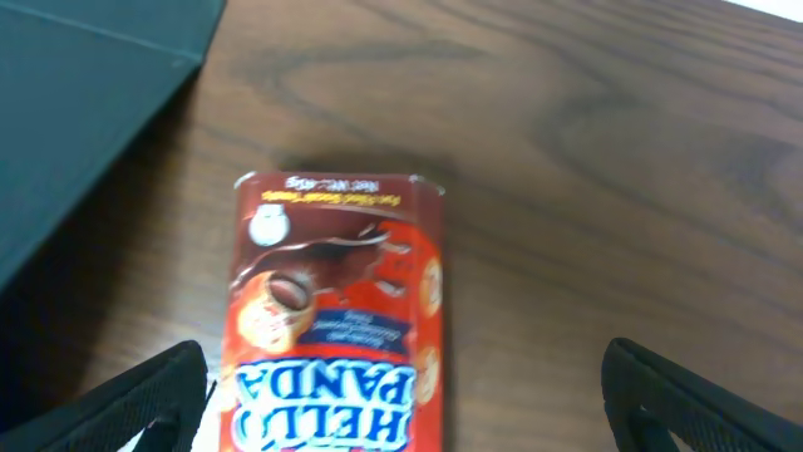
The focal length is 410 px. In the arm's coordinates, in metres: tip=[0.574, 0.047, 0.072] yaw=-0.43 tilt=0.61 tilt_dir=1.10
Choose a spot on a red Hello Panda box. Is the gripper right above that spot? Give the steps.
Red Hello Panda box: pixel (339, 313)
Spot straight below the gripper: (394, 353)
Offset right in the picture ≈ -0.018 m
Offset up in the picture ≈ 0.013 m
Picture right, in the arm's axes = (cos(yaw), sin(yaw)) = (cos(-0.43), sin(-0.43)) = (0.909, -0.417)
Picture up, in the arm's axes = (-sin(yaw), cos(yaw)) = (0.417, 0.909)
Move = offset right × picture right + offset up × picture up = -0.018 × (0.909, -0.417) + 0.013 × (0.417, 0.909) = (-0.011, 0.019) m
New position = tip + move = (0.574, 0.047) + (-0.011, 0.019) = (0.563, 0.066) m
Length of the move = √((-0.011)² + 0.019²) = 0.022 m
Lined up (within 0.02 m)? 0.022 ≥ 0.02, so no
